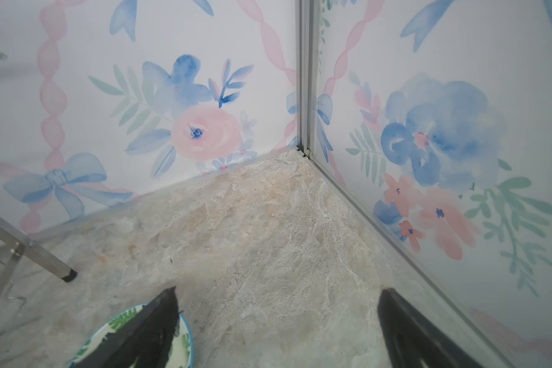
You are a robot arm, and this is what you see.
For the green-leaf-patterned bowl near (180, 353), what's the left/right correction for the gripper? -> Left by 0.105 m
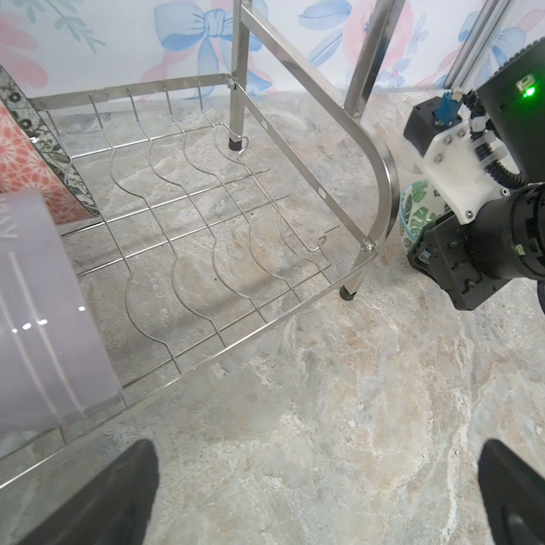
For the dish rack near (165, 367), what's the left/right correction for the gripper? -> Left by 0.123 m
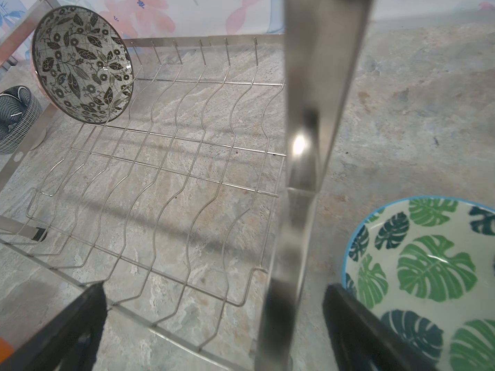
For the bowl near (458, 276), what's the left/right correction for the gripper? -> Right by 0.178 m
